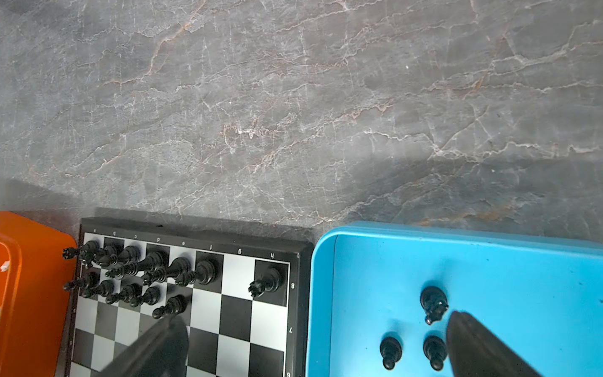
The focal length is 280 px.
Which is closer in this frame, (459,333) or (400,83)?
(459,333)

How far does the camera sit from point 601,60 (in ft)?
0.56

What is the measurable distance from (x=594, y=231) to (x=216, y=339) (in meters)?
0.29

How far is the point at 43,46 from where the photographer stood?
0.41 meters

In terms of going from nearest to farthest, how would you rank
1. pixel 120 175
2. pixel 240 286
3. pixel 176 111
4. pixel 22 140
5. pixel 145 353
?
pixel 145 353 < pixel 240 286 < pixel 176 111 < pixel 120 175 < pixel 22 140

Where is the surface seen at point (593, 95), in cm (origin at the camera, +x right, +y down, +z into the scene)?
(18.9, -5.6, 17.1)

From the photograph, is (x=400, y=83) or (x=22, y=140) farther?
(x=22, y=140)

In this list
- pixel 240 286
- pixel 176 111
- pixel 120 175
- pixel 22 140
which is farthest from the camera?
pixel 22 140

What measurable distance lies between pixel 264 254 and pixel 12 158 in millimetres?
440

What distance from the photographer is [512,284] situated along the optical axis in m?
0.19

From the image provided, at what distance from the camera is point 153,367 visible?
8.2 cm

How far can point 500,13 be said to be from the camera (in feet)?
0.63

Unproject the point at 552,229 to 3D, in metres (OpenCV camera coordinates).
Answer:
(0.164, 0.025, 0.179)

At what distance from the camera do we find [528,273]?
0.18 metres

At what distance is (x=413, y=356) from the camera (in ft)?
0.69

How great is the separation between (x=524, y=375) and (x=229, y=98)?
0.28m

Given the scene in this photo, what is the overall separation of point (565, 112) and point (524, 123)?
24 millimetres

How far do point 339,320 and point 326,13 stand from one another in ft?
0.81

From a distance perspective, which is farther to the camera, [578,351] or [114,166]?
[114,166]

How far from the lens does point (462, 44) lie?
0.660ft

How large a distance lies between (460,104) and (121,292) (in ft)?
1.12

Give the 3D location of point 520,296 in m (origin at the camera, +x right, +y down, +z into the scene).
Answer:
(0.143, 0.065, 0.184)

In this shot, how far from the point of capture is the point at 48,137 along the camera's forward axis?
39.8cm
